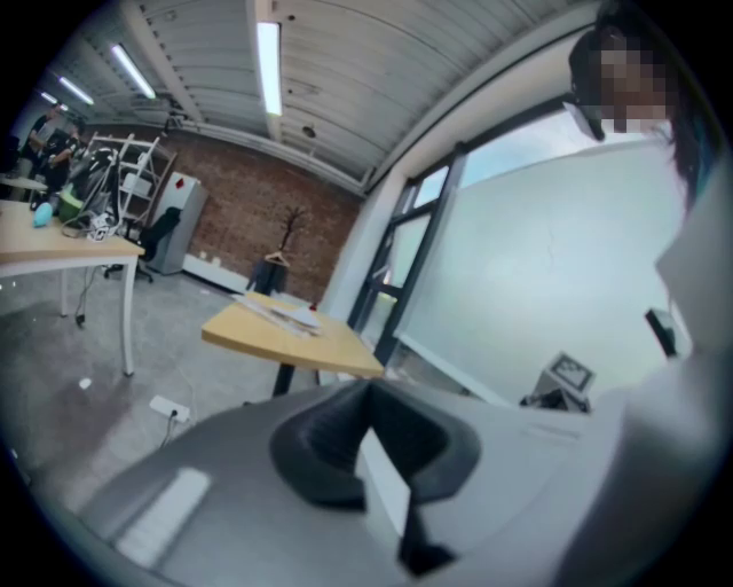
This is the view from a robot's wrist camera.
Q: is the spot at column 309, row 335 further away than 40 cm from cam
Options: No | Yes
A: Yes
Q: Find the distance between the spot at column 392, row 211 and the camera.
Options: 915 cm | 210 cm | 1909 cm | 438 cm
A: 210 cm
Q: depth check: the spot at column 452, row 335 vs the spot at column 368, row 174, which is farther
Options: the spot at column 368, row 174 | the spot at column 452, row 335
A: the spot at column 368, row 174
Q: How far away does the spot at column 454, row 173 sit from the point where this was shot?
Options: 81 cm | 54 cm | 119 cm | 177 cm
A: 119 cm
